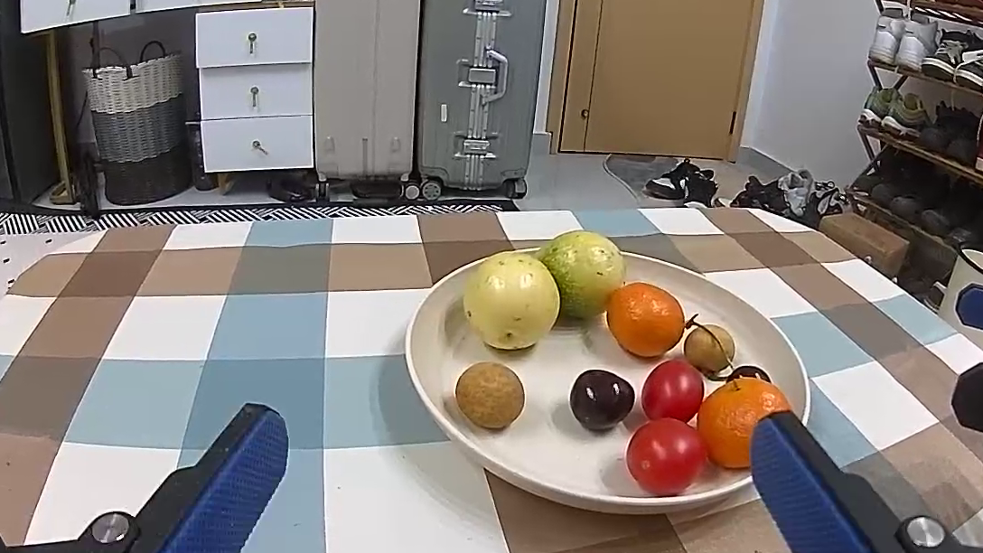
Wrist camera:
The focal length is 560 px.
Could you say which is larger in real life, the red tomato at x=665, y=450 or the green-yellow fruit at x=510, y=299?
The green-yellow fruit.
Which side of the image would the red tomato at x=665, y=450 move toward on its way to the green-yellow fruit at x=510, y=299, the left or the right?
Left.
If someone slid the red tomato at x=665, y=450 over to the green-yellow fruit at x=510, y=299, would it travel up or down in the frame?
Up.
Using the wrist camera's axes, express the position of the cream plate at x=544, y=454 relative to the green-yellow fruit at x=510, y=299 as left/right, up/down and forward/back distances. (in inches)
Right 0.7 inches, down 2.9 inches and back 2.2 inches.
